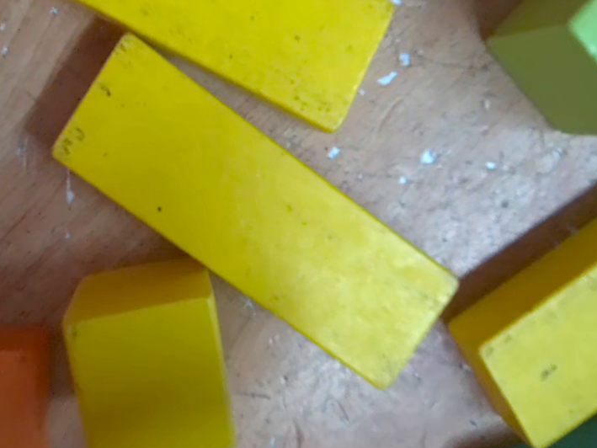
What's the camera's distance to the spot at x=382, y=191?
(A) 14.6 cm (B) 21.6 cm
(A)
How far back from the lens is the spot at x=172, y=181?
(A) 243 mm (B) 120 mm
(B)
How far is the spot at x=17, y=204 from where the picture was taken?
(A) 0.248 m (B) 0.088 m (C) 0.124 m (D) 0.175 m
(C)
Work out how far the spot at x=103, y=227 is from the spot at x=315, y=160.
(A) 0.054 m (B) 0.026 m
(A)
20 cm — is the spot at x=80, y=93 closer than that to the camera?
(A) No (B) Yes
(B)
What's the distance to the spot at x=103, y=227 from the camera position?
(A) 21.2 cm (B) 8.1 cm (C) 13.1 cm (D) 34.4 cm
(C)
